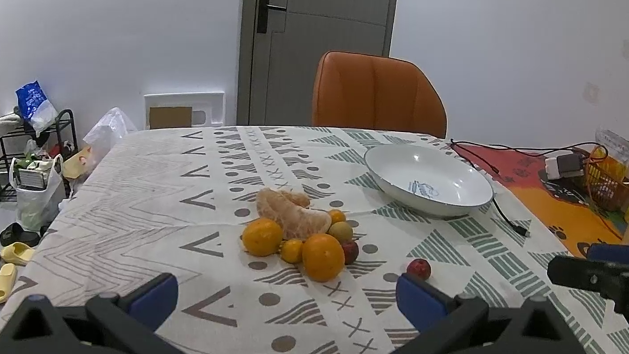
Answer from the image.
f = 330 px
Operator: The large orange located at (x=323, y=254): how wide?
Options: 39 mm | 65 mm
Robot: 39 mm
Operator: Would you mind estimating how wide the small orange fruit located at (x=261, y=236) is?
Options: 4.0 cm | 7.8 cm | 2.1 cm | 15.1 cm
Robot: 4.0 cm
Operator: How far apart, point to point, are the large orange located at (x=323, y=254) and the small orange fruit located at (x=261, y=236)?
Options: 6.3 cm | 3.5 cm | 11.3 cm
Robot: 6.3 cm
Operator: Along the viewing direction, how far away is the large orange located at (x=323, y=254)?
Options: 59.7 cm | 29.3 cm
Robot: 29.3 cm
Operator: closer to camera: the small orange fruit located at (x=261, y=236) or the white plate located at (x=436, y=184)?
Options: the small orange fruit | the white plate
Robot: the small orange fruit
